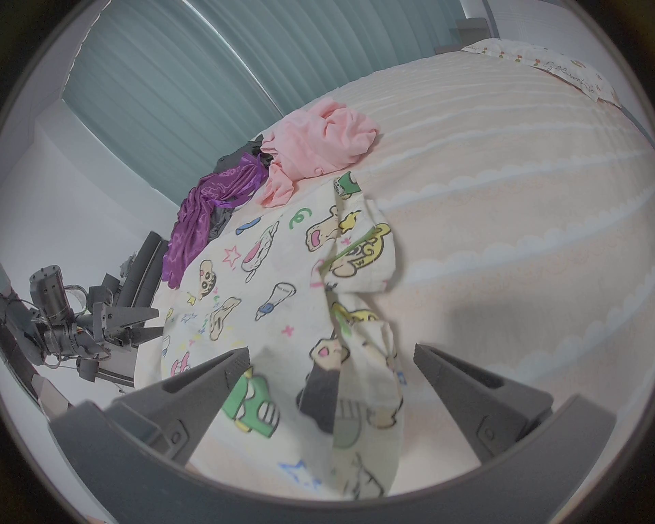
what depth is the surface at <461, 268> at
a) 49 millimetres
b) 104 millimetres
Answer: b
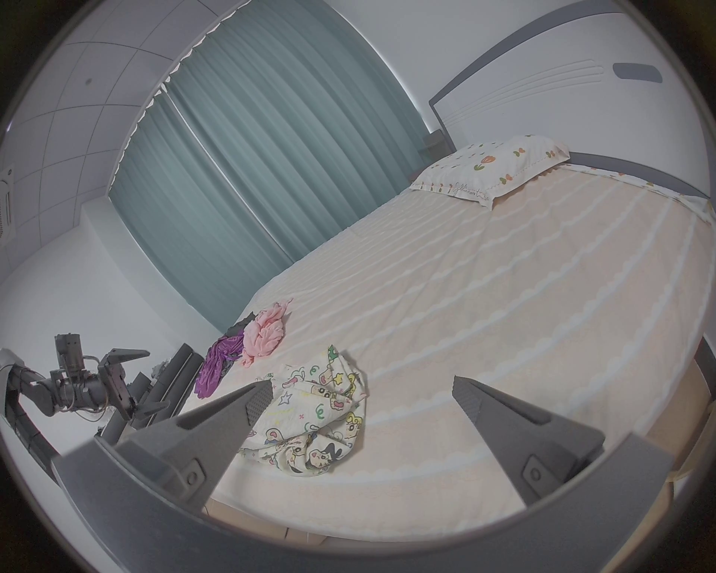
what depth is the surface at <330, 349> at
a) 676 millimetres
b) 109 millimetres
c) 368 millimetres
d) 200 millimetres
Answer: c
